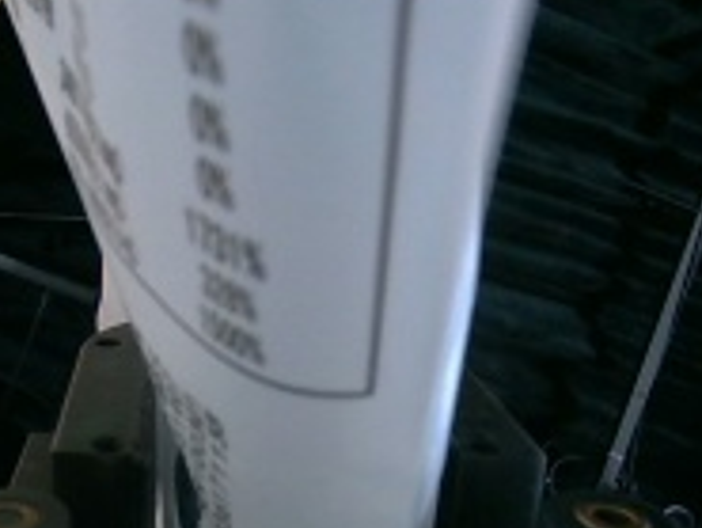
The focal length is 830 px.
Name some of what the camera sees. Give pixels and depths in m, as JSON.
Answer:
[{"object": "white sheet", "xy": [275, 169], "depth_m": 0.052}]

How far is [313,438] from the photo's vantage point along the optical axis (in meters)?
0.067

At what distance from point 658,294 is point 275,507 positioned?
2529 millimetres

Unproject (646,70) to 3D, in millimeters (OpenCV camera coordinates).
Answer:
(767, -509, 2452)

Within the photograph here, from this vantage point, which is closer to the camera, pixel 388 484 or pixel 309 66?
pixel 309 66

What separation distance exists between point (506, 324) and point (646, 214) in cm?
47.3

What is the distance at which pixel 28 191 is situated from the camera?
1.782 m

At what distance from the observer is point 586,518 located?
0.078 m

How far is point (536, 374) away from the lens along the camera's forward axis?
2422 mm

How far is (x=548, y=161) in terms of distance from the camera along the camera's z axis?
242.2 centimetres

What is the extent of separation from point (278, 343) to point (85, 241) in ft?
5.873

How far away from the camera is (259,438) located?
6.9 centimetres

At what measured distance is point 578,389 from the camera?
2.437 m

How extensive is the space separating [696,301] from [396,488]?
101.35 inches

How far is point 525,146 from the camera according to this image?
7.916 feet

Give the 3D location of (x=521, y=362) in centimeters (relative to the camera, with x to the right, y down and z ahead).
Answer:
(46.0, 27.9, 241.6)

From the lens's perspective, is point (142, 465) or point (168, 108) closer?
point (168, 108)
